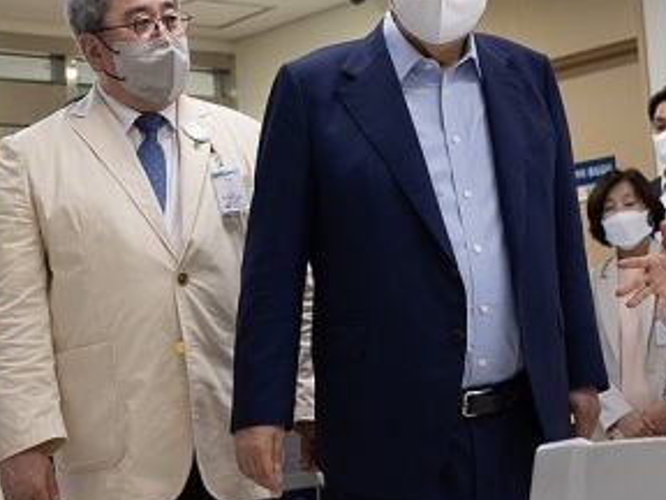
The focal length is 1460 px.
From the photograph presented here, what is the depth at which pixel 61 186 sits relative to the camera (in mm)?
2290

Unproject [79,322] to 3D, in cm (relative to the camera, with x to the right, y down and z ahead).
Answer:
(-39, 11, 227)

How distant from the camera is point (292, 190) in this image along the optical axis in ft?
6.30

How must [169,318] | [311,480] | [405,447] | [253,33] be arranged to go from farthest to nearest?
1. [253,33]
2. [311,480]
3. [169,318]
4. [405,447]

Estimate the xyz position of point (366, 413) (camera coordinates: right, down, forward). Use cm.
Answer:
(4, 21, 185)

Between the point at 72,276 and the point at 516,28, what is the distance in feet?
15.8

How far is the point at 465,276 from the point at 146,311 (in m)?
0.58

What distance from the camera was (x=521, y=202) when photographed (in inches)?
75.6

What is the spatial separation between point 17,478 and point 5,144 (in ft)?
1.77

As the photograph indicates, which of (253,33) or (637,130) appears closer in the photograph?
(637,130)

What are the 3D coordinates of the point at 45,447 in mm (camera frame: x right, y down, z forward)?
(-433, 299, 2232)

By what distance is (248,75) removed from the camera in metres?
8.49

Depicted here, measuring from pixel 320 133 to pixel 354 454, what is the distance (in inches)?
16.6

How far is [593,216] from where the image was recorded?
12.5 feet

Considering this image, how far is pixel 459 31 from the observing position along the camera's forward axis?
194 cm

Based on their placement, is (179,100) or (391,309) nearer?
(391,309)

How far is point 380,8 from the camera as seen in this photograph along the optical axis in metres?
7.56

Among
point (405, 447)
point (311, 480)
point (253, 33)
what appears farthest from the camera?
point (253, 33)

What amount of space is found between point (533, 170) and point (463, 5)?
9.4 inches

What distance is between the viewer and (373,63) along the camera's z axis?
1957 millimetres

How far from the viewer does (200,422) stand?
2.22m

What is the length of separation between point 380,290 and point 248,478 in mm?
363

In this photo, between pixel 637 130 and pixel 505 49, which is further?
pixel 637 130
